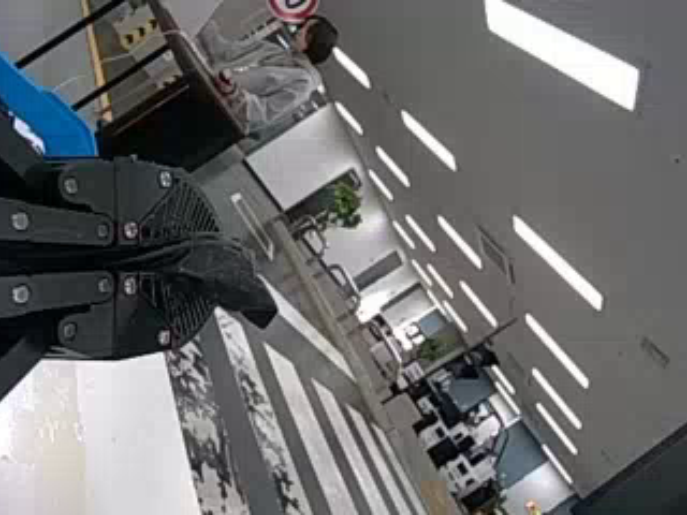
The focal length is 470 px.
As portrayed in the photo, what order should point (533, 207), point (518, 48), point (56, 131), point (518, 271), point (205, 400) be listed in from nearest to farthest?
1. point (56, 131)
2. point (205, 400)
3. point (518, 48)
4. point (533, 207)
5. point (518, 271)

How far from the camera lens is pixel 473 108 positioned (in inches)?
168.92

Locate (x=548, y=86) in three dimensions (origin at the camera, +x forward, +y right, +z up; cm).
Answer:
(304.6, 137.9, 114.9)

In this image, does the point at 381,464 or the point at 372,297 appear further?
the point at 372,297

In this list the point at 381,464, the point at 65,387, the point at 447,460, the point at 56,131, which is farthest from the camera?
the point at 447,460

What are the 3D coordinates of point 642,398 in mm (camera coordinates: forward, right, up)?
(4522, 3022, -1422)

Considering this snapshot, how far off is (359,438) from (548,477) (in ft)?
21.772

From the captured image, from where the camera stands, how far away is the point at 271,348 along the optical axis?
13.326 ft

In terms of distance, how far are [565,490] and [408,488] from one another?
221.98 inches

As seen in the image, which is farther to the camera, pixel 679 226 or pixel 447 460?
pixel 447 460

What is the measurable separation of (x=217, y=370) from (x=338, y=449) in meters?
1.699

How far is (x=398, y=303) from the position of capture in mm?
8601

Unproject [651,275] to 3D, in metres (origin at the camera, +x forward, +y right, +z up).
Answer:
(3.165, 2.178, -0.130)

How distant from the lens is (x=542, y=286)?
5.333 metres

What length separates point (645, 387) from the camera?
14.217 feet

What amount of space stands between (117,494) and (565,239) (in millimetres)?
4294

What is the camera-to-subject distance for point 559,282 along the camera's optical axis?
189.94 inches

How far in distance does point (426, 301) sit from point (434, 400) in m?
1.864

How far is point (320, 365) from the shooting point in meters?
5.451

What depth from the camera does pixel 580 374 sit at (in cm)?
582.9

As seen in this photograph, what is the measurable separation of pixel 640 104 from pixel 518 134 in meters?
1.451

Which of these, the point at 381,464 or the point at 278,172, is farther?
the point at 278,172

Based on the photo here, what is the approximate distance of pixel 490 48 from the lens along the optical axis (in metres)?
3.450
